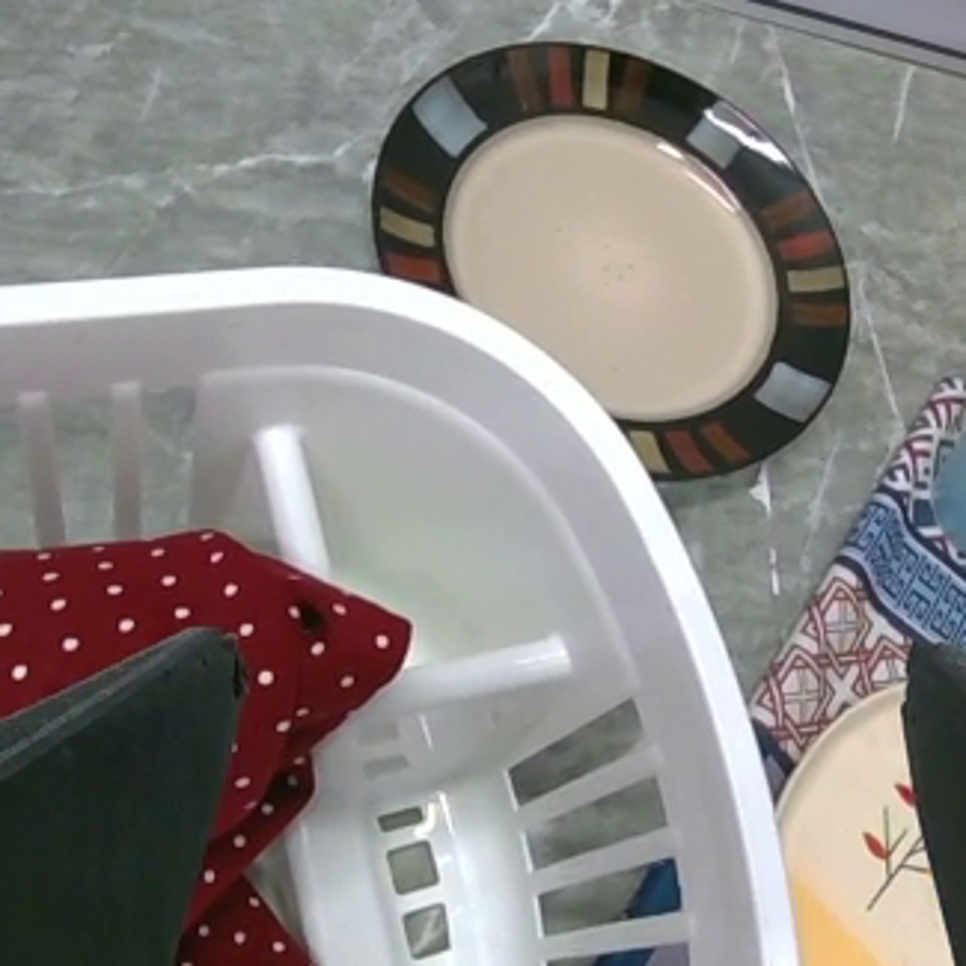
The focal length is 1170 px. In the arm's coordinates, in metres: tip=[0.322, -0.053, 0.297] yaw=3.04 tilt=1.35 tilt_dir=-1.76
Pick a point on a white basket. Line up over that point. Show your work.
White basket: pixel (384, 435)
Where the gripper would land: (304, 908)
Error right in the image: about -0.004 m
Error up in the image: about 0.120 m
Image right, in the arm's axes = (cos(yaw), sin(yaw)) = (cos(3.04), sin(3.04)) = (-0.995, 0.101)
Image up, in the arm's axes = (-sin(yaw), cos(yaw)) = (-0.101, -0.995)
Move = error right * image right + error up * image up = -0.004 * (-0.995, 0.101) + 0.120 * (-0.101, -0.995) = (-0.008, -0.120) m
Goal = tip + move = (0.322, -0.053) + (-0.008, -0.120) = (0.314, -0.173) m
Distance to move = sqrt((-0.008)^2 + (-0.120)^2) = 0.120 m
Lined up already (within 0.02 m)? 0.120 >= 0.02, so no
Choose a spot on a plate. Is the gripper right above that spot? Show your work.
Plate: pixel (569, 188)
Where the gripper would land: (304, 908)
Error right in the image: about 0.079 m
Error up in the image: about 0.323 m
Image right, in the arm's axes = (cos(yaw), sin(yaw)) = (cos(3.04), sin(3.04)) = (-0.995, 0.101)
Image up, in the arm's axes = (-sin(yaw), cos(yaw)) = (-0.101, -0.995)
Move = error right * image right + error up * image up = 0.079 * (-0.995, 0.101) + 0.323 * (-0.101, -0.995) = (-0.111, -0.313) m
Goal = tip + move = (0.322, -0.053) + (-0.111, -0.313) = (0.211, -0.366) m
Distance to move = sqrt((-0.111)^2 + (-0.313)^2) = 0.332 m
Lined up (within 0.02 m)? 0.332 >= 0.02, so no
